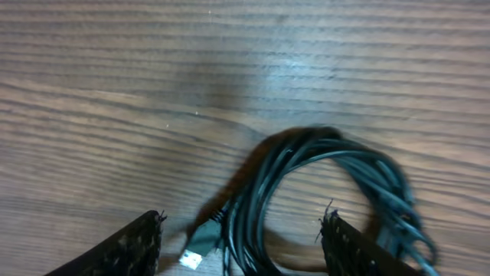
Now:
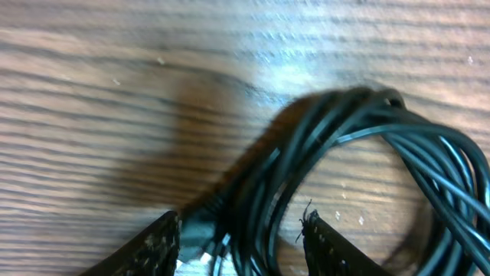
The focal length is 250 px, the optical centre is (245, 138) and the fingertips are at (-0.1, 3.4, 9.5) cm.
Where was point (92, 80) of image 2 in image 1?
[152, 124]
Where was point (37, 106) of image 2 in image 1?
[117, 138]
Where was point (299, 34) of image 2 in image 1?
[289, 98]
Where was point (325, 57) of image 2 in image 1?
[306, 114]
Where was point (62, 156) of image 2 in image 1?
[129, 171]
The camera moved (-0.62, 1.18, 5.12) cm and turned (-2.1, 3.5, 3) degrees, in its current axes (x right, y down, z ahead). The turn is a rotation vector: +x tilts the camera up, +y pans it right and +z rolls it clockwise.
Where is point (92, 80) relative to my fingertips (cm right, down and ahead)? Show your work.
In image 1: (152, 124)
Lens distortion: small
With the camera's turn undone = (152, 124) rotated by (2.1, -3.5, -3) degrees = (133, 120)
Disparity in x = 133 - 92 = 41 px
Pixels from centre = 133 - 245 = -112 px
Depth = (focal length · move right - pixels from centre · move ahead) / disparity = (250 · (-0.62) - (-112) · 5.12) / 41 = (-155 - (-573.44)) / 41 = 418.44 / 41 = 10.2 cm
Right of the camera = (x - centre x) · depth / focal length = (92 - 245) · 10.2 / 250 = -6.2 cm
Down from the camera = (y - centre y) · depth / focal length = (80 - 138) · 10.2 / 250 = -2.4 cm
From the fingertips = (right, down, depth) - fingertips = (-6.2, -2.4, 10.2) - (-0.1, 3.4, 9.5) = (-6.1, -5.8, 0.7) cm
If I closed now, would that point be between the fingertips? no
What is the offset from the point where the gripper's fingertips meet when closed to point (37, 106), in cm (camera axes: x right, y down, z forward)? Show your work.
In image 1: (117, 138)
Lens distortion: small
With the camera's turn undone = (117, 138) rotated by (2.1, -3.5, -3) degrees = (97, 136)
Disparity in x = 97 - 37 = 60 px
Pixels from centre = 97 - 245 = -148 px
Depth = (focal length · move right - pixels from centre · move ahead) / disparity = (250 · (-0.62) - (-148) · 5.12) / 60 = (-155 - (-757.76)) / 60 = 602.76 / 60 = 10.0 cm
Right of the camera ≈ -8.5 cm
Down from the camera ≈ -1.3 cm
From the fingertips = (right, down, depth) - fingertips = (-8.5, -1.3, 10.0) - (-0.1, 3.4, 9.5) = (-8.4, -4.7, 0.5) cm
If I closed now, would that point be between the fingertips? no
